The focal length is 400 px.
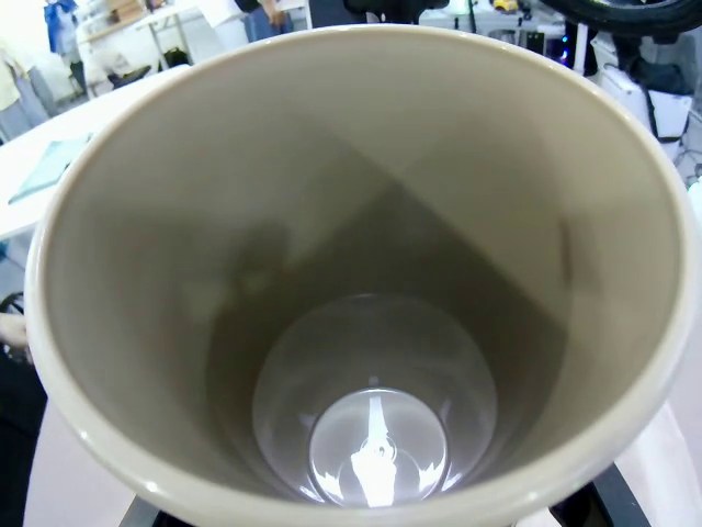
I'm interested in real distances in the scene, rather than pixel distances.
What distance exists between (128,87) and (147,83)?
9.2cm

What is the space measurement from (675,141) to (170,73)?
7.419 feet

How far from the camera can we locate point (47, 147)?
758 mm

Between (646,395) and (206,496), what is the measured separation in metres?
0.074

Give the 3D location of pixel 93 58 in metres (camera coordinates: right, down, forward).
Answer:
(-2.447, -2.006, 2.855)

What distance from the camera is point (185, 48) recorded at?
9.960ft

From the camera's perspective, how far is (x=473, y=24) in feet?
4.505

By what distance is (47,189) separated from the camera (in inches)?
24.09

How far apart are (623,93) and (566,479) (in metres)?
1.938

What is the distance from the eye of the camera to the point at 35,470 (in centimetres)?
22.1

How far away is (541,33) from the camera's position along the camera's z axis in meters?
1.406

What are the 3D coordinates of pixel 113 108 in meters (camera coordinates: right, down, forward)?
(-0.593, -0.403, 0.817)

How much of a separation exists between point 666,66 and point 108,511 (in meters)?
2.390

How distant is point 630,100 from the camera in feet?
4.501

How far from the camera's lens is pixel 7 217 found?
23.21 inches

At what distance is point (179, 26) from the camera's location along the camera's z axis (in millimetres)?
2842

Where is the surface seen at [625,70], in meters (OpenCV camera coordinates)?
(1.328, -0.961, 1.430)

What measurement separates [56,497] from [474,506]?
0.321m
